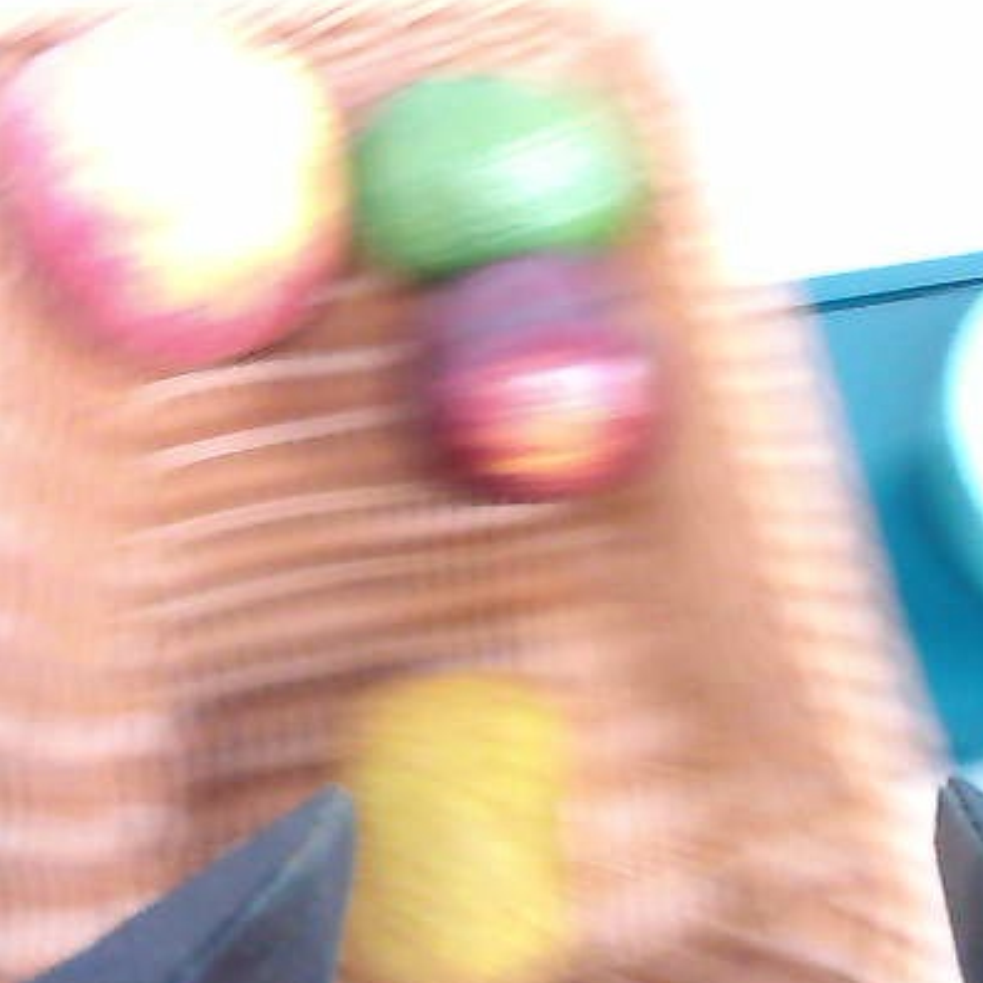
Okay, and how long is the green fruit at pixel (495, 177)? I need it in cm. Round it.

7 centimeters

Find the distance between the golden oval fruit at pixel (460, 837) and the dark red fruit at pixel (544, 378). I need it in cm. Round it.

10 centimeters

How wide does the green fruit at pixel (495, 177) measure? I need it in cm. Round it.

5 centimeters

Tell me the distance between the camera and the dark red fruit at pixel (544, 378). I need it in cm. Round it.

26 centimeters

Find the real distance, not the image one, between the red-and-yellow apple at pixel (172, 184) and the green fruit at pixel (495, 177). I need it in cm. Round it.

7 centimeters

